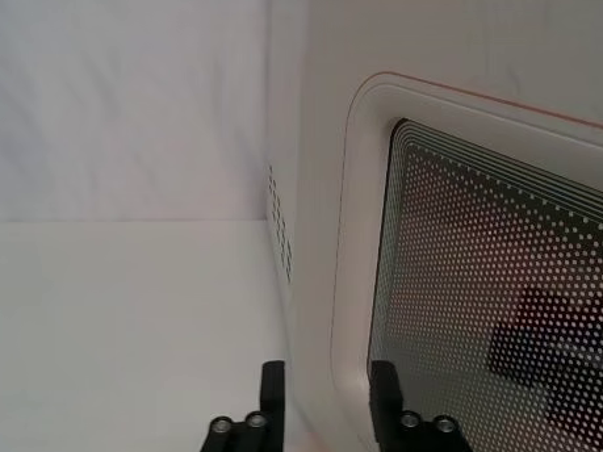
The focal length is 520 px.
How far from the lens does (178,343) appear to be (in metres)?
0.38

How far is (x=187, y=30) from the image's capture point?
485mm

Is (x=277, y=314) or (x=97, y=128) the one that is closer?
(x=277, y=314)

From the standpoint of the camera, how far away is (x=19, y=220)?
54.3cm

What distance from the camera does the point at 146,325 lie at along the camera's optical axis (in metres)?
0.40

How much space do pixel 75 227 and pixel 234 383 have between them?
0.932 ft

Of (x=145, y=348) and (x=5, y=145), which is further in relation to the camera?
(x=5, y=145)

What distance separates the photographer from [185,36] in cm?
48.8

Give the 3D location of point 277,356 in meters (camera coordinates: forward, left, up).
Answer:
(0.379, 0.017, -0.094)

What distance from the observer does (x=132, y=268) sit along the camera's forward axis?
0.47 meters

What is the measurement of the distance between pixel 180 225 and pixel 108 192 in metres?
0.08

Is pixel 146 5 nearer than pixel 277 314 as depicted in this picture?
No

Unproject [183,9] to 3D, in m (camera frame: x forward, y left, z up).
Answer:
(0.477, 0.111, 0.203)

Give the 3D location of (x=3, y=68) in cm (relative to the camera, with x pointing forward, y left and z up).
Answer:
(48.0, 28.2, 14.8)

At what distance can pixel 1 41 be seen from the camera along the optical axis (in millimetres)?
469

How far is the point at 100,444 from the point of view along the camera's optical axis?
11.83 inches

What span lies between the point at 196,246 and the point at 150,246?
44mm

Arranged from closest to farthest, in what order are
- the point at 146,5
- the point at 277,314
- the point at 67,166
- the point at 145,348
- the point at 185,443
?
the point at 185,443 < the point at 145,348 < the point at 277,314 < the point at 146,5 < the point at 67,166

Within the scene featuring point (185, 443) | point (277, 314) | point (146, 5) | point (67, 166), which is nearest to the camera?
point (185, 443)

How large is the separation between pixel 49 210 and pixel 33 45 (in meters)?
0.17

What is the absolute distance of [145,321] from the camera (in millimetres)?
404

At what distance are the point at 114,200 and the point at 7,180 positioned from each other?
0.11 meters

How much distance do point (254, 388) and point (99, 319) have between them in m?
0.14
